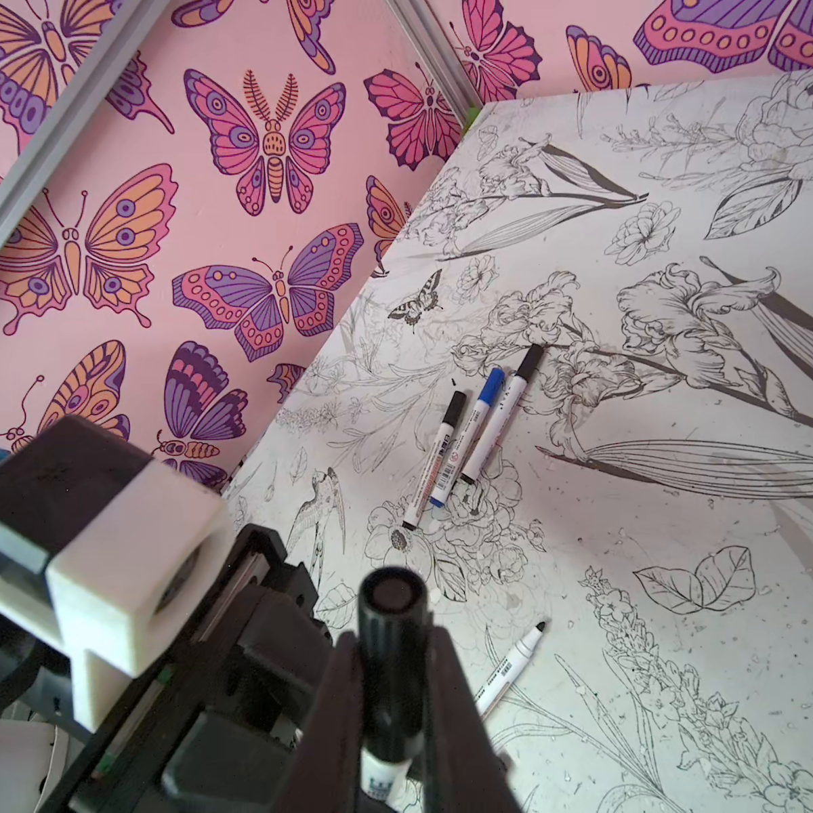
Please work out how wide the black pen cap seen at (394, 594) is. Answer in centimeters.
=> About 1.1 centimeters, judging by the image.
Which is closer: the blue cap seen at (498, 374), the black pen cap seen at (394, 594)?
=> It looks like the black pen cap is nearer.
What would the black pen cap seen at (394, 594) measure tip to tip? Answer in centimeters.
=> Roughly 3.4 centimeters at its longest.
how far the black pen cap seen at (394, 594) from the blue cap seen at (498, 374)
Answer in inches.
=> Estimated: 14.8 inches.
